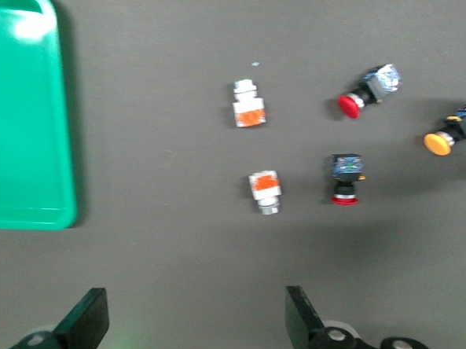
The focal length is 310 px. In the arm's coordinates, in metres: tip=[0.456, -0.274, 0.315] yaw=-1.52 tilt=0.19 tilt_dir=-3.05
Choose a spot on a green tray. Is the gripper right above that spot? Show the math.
Green tray: pixel (18, 174)
Spot straight below the gripper: (208, 174)
Gap right in the image ≈ -0.294 m
Gap up in the image ≈ 0.008 m
Image right, in the arm's axes = (cos(yaw), sin(yaw)) = (cos(-1.52), sin(-1.52)) = (0.051, -0.999)
Image up, in the arm's axes = (-sin(yaw), cos(yaw)) = (0.999, 0.051)
Move = gap right × image right + gap up × image up = -0.294 × (0.051, -0.999) + 0.008 × (0.999, 0.051) = (-0.007, 0.294) m
Target = tip + move = (0.456, -0.274) + (-0.007, 0.294) = (0.449, 0.020) m
Length of the move = √((-0.007)² + 0.294²) = 0.294 m
Lined up (within 0.02 m)? 0.294 ≥ 0.02, so no
